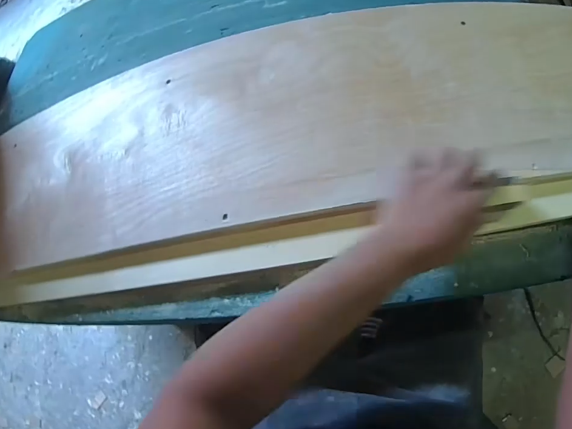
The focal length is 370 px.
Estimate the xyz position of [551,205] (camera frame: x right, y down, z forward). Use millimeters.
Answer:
(332, -17, 384)

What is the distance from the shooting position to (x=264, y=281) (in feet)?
1.47

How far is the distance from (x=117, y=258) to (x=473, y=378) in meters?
0.55

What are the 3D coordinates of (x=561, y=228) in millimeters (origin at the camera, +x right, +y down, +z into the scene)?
(363, 14, 396)

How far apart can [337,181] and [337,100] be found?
4.22 inches

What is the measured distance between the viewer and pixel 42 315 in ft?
1.70

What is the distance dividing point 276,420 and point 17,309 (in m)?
0.49

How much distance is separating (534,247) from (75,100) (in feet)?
2.45

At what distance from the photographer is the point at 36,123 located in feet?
1.89

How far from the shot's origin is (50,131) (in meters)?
0.56

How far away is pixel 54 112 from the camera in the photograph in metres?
0.57

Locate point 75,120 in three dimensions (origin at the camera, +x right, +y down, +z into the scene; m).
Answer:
(-0.360, -0.162, 0.545)

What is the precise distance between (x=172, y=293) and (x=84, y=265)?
0.484 ft

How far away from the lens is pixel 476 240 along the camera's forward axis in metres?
0.41

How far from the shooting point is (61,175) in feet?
1.71

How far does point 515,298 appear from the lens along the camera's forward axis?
0.97 metres

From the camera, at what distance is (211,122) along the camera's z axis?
0.48 m
